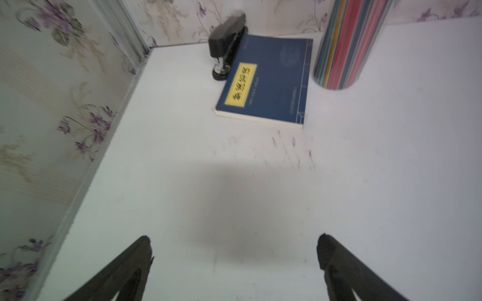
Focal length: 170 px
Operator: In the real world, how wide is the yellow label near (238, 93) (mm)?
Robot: 30 millimetres
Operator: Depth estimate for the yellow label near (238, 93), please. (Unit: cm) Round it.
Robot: 26 centimetres
